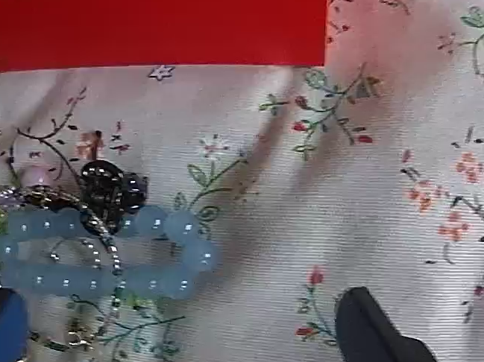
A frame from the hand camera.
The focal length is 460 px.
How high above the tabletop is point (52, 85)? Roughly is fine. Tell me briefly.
Relative to the tabletop, the height of point (52, 85) is 0 in.
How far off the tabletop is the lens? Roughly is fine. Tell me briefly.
The lens's height over the tabletop is 6 in.
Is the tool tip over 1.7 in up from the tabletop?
Nope.
